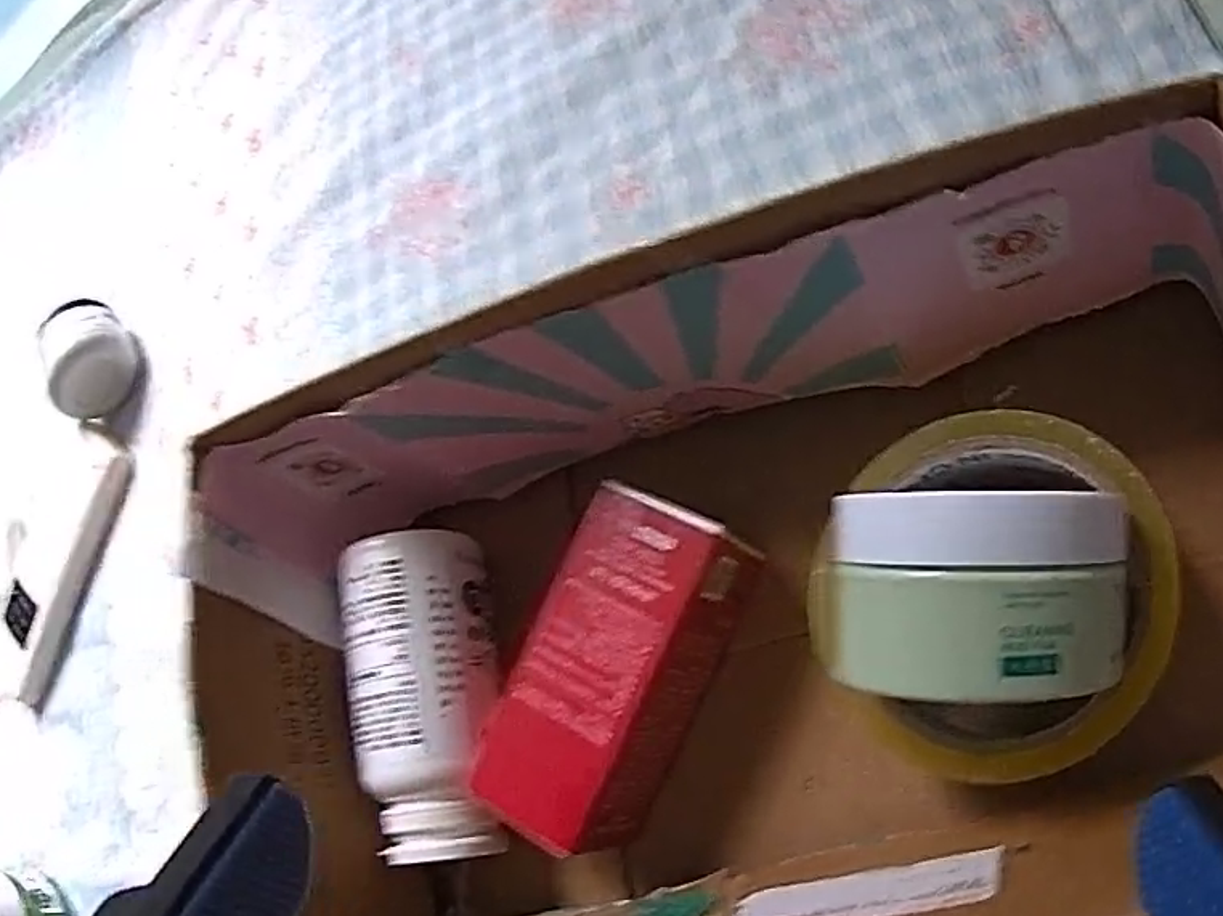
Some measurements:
[request] If the arm slides the white remote to the left in the image, does that move it away from or toward the yellow tape roll?
[reply] Away from.
[request] To slide the yellow tape roll to the horizontal centre of the photo, which way should it move, right or left?
[reply] Left.
[request] If the image is split into two equal columns numbered 0 and 1 from the right, which holds the white lid, column 0 or column 1?
[reply] Column 0.
[request] Would the white remote have to move leftward in the picture to reach its centre?
[reply] No.
[request] Where would you grab the white lid, its right or left side, to pull it in toward the middle of the image?
[reply] Left.
[request] Cutting a taut straight cable from the camera to each object, which object, the white bottle at x=413, y=656 or the white lid, gets the shorter cable?
[reply] The white lid.
